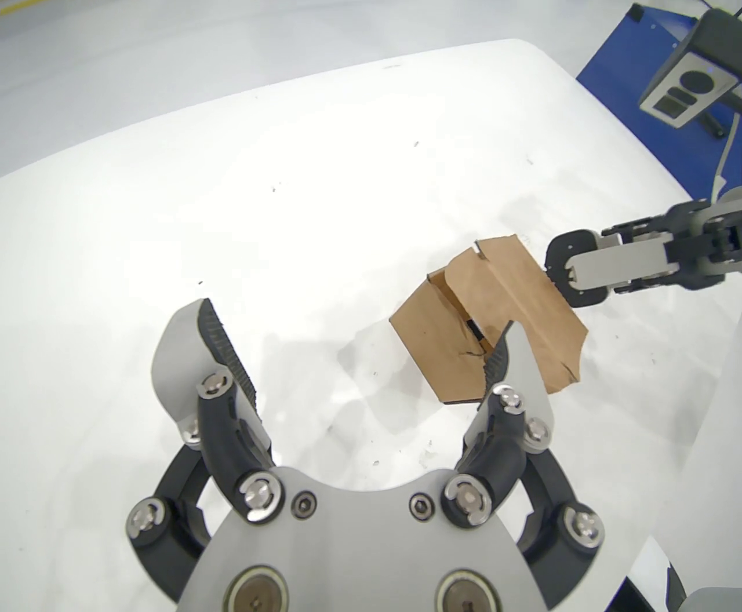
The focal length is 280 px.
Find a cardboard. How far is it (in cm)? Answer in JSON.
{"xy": [454, 317], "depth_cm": 17.3}
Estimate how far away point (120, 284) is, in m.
0.20
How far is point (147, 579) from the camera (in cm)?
14.5
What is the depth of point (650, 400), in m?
0.27
